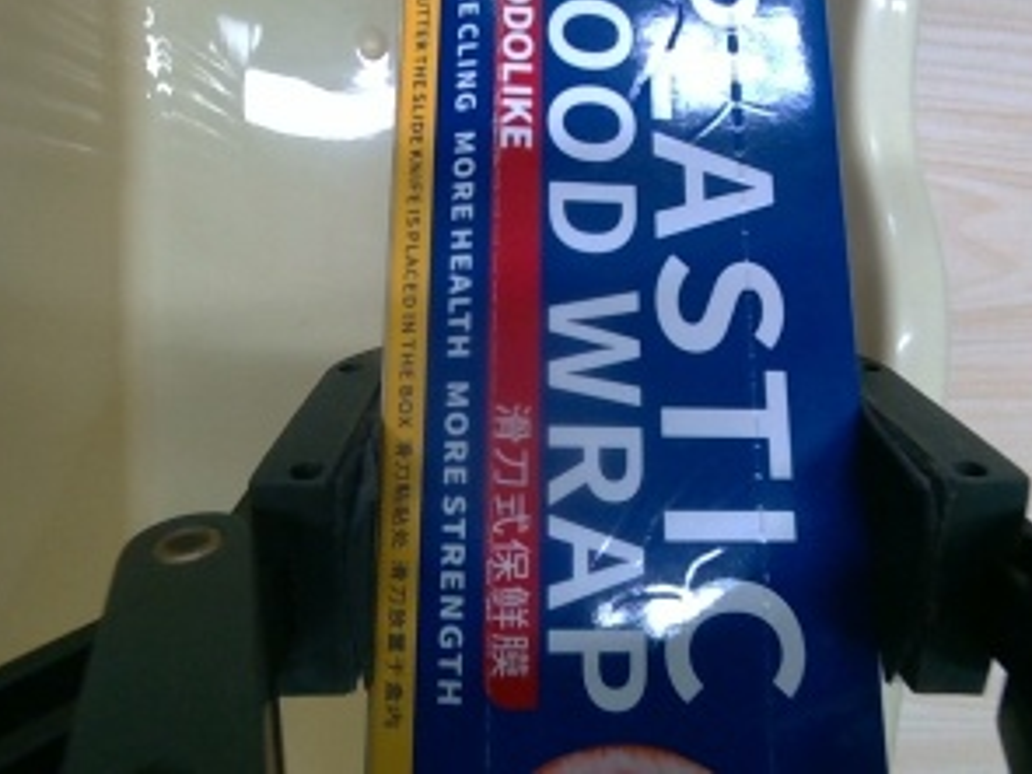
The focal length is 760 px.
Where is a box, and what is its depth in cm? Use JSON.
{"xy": [624, 604], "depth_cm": 7.9}
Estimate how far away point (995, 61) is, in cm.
26.0
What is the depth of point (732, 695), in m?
0.078
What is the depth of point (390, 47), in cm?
22.7
